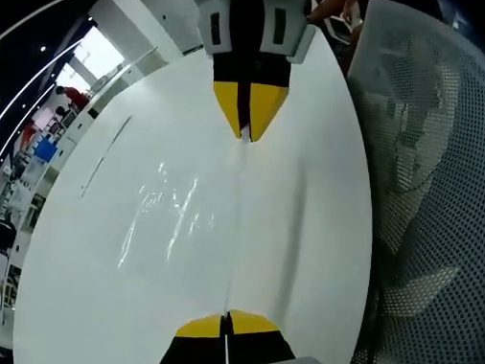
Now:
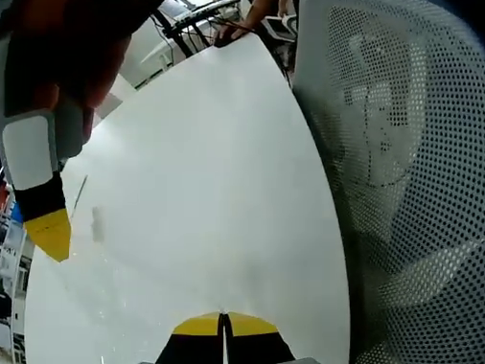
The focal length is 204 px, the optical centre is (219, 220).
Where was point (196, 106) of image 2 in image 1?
hidden
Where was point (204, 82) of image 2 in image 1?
hidden
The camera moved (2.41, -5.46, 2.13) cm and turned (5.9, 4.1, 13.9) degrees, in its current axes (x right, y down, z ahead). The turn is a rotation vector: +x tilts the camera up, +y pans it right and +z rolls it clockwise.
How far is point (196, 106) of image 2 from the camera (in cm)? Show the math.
Match in image 1: hidden, so can't triangulate
Depth ~ 34.0 cm
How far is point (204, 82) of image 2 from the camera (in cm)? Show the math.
Match in image 1: hidden, so can't triangulate
Depth ~ 38.3 cm
